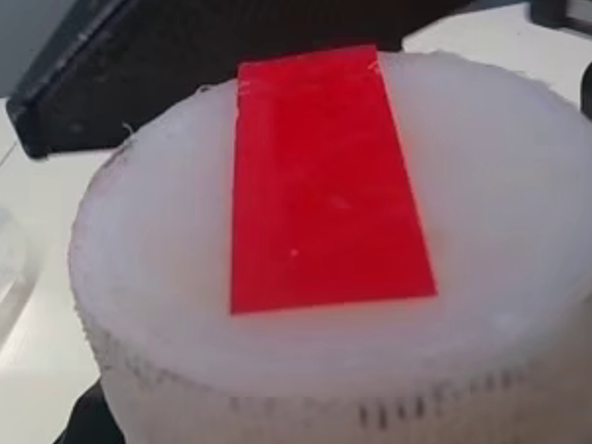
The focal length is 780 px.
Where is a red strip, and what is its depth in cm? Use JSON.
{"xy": [327, 222], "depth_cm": 5.6}
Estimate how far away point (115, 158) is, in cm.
6.6
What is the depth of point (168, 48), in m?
0.078
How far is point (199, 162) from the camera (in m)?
0.062
